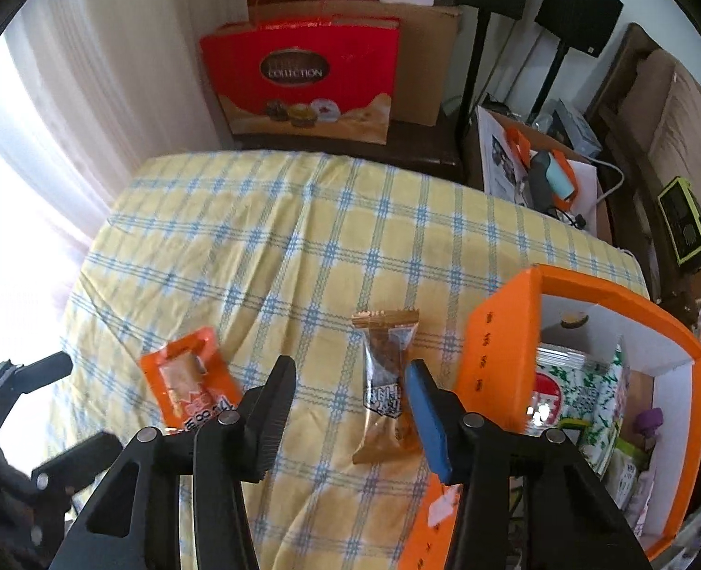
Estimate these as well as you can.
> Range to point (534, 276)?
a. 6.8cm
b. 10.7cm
b.
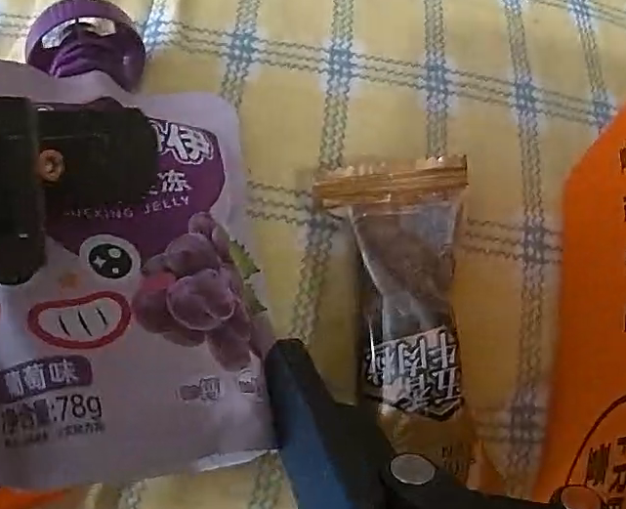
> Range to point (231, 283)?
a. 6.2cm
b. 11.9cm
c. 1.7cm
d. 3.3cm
b.
